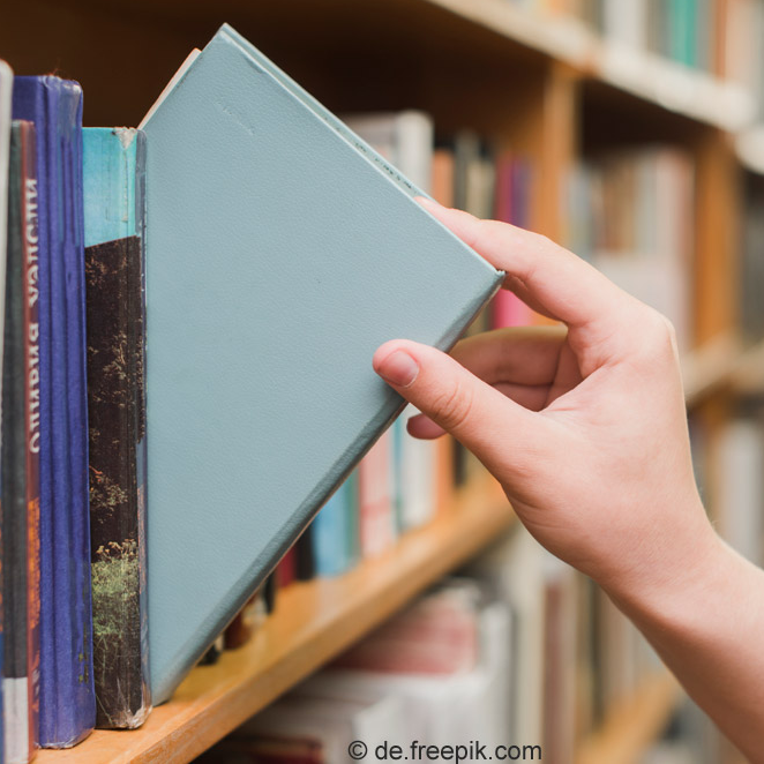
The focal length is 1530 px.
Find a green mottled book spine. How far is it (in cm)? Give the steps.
Pixel: (115, 424)
Edge pixels: (111, 133), (120, 724)
Apparent size = sqrt((120 - 111)^2 + (724 - 133)^2) = 591 px
Actual size ≈ 19.6 cm
Depth = focal length * actual size / apparent size = 1530 * 19.6 / 591 = 50.7 cm
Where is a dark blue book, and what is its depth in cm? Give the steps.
Pixel: (64, 418)
Edge pixels: (50, 76), (68, 746)
Apparent size = sqrt((68 - 50)^2 + (746 - 76)^2) = 670 px
Actual size ≈ 21.4 cm
Depth = focal length * actual size / apparent size = 1530 * 21.4 / 670 = 48.9 cm
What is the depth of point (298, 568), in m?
0.698
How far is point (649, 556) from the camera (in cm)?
58.5
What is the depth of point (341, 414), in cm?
52.7
